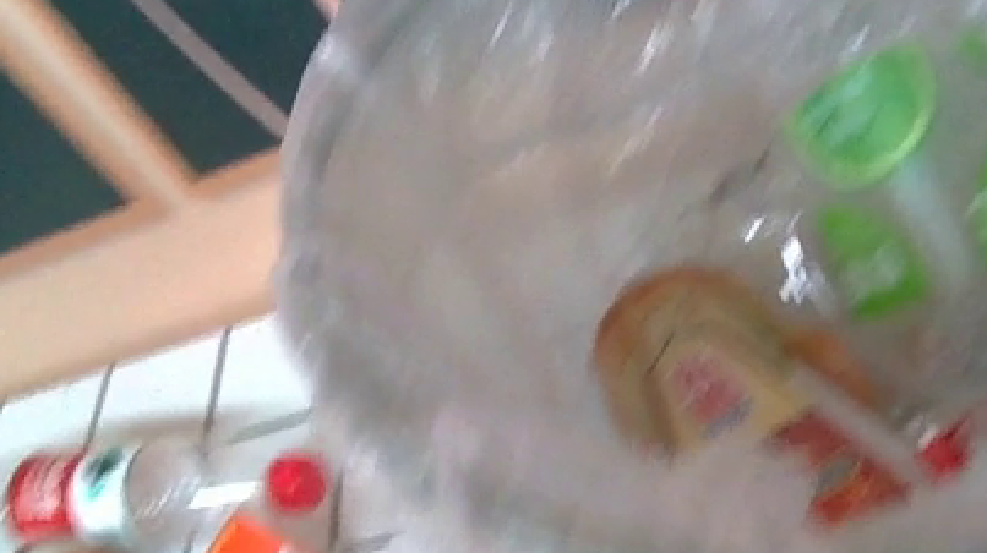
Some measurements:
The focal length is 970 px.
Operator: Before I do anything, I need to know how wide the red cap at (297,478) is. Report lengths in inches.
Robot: 1.3 in
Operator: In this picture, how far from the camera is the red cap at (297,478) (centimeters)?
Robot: 51.0 cm
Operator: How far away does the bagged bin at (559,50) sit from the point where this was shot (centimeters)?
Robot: 31.0 cm
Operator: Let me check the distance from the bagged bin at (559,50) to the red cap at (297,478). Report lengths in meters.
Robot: 0.292 m
